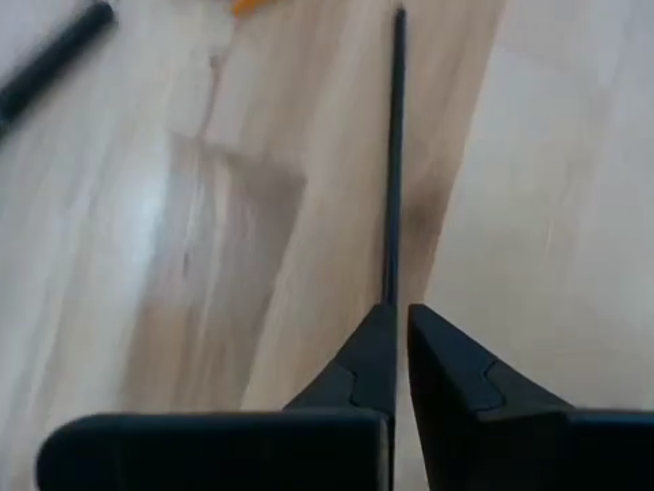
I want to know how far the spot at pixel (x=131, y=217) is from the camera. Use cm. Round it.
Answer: 13 cm.
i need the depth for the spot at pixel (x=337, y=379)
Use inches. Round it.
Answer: 3 in.
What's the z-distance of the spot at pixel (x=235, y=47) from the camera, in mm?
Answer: 131 mm.
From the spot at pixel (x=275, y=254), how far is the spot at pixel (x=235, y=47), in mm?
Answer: 61 mm.
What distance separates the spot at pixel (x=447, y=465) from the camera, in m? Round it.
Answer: 0.07 m.
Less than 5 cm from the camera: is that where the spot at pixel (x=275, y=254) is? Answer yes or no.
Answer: No.
